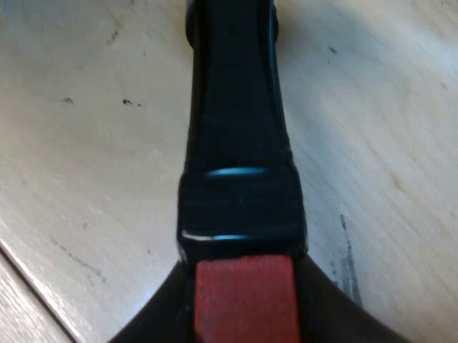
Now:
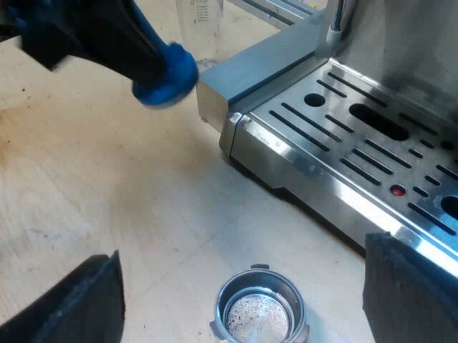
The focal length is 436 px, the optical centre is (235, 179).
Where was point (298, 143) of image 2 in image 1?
out of view
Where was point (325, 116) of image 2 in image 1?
out of view
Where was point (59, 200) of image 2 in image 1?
out of view
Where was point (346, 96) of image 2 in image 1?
out of view
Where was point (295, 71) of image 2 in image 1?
out of view
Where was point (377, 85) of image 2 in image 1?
out of view
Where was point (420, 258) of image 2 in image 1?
on the gripper
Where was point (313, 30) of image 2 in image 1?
out of view
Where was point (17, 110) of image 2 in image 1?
out of view
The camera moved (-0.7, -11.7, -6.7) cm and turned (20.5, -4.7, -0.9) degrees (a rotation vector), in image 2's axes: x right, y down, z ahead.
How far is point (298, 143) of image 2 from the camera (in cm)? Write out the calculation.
Match in image 1: out of view, so can't triangulate
Estimated depth ~ 35.9 cm
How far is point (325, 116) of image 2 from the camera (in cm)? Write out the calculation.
Match in image 1: out of view, so can't triangulate
Estimated depth ~ 38.3 cm
